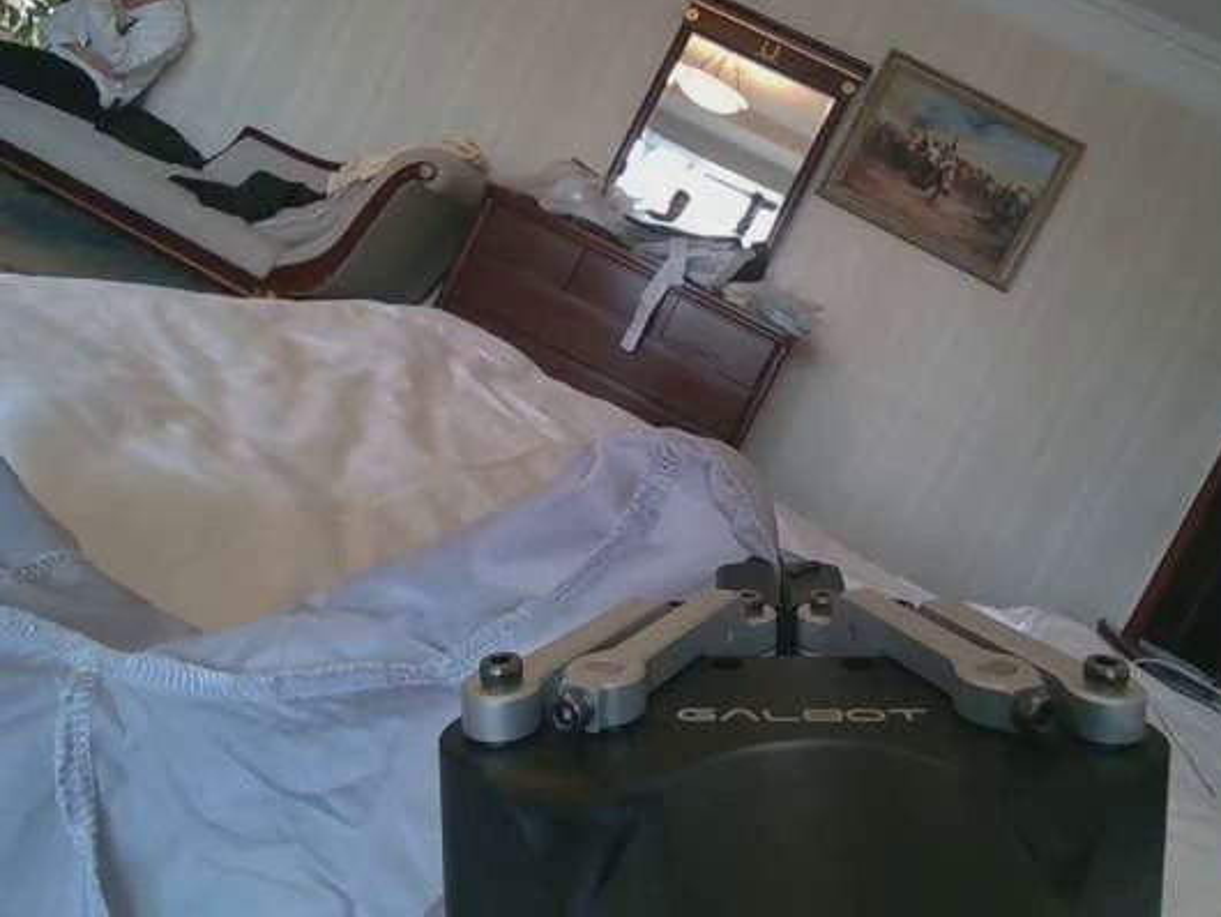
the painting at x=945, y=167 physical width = 2.6 ft.
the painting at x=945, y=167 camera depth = 11.1 ft.
